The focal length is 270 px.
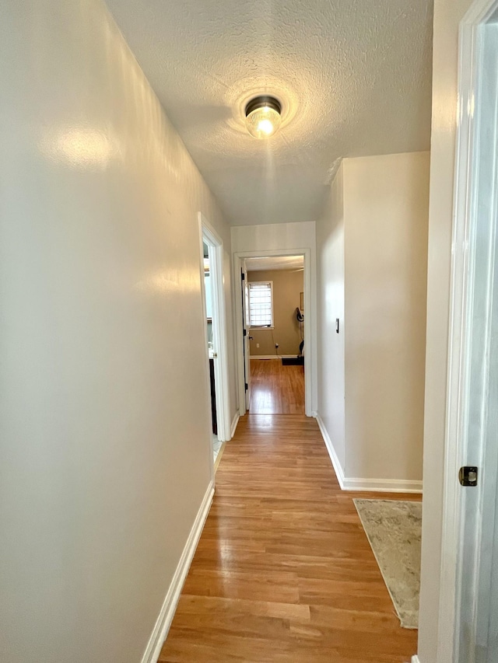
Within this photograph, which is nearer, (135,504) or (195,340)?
(135,504)

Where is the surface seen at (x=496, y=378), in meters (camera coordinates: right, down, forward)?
(0.65, 0.13, 0.71)

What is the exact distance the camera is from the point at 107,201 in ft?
2.86

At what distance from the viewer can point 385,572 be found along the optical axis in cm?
139

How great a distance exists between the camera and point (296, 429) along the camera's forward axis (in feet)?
10.1

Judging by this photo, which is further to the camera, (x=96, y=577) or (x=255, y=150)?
(x=255, y=150)

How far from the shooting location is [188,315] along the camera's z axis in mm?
1636

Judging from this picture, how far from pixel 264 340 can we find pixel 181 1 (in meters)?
6.57

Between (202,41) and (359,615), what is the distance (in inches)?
96.9

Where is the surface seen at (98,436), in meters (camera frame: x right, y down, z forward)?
(-0.45, 0.31, 0.80)

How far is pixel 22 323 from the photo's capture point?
0.57 meters

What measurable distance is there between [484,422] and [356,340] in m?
1.26

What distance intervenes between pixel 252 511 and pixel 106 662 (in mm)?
1158

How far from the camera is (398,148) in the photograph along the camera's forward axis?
5.71 feet

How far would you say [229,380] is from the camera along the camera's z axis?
9.66 feet

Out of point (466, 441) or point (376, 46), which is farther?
point (376, 46)

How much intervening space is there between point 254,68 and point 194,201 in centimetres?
82

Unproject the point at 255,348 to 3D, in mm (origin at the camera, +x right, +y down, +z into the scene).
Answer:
(179, 464, 7320)

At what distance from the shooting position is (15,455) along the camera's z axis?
0.54 m

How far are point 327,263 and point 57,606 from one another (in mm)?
2605

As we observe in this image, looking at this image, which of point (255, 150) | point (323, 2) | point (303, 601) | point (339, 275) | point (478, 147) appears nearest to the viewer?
point (478, 147)

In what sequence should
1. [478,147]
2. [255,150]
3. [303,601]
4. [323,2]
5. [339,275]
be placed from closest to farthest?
[478,147]
[323,2]
[303,601]
[255,150]
[339,275]

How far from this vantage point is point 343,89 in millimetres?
1264
